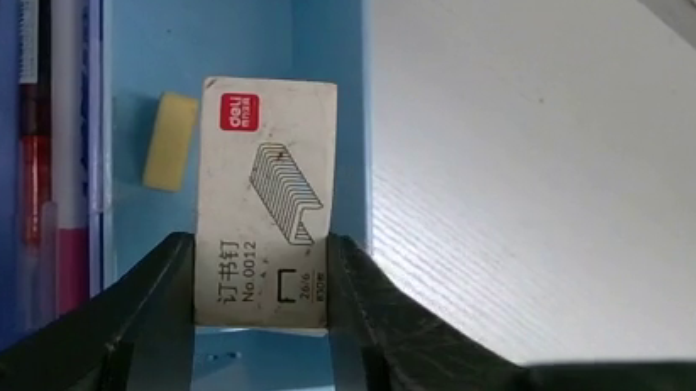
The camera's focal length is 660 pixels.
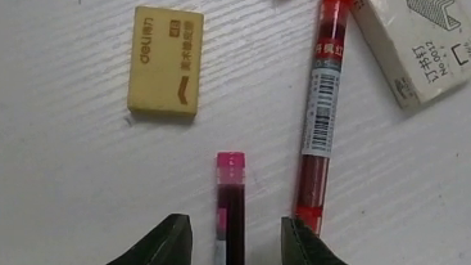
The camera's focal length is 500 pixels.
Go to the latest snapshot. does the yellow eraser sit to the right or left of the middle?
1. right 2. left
2.
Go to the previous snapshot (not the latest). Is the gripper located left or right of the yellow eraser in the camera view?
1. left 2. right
2.
